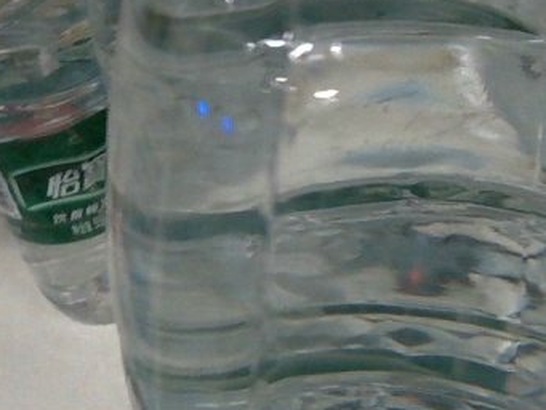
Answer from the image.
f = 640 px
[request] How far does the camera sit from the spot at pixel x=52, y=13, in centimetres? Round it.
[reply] 22
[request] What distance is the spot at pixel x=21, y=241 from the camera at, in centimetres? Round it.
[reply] 28
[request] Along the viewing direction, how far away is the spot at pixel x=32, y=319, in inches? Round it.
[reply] 13
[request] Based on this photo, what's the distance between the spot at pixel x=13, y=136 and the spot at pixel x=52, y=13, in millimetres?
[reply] 47
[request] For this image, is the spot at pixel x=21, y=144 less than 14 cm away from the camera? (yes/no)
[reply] No.
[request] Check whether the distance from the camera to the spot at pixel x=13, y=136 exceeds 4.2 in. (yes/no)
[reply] Yes.
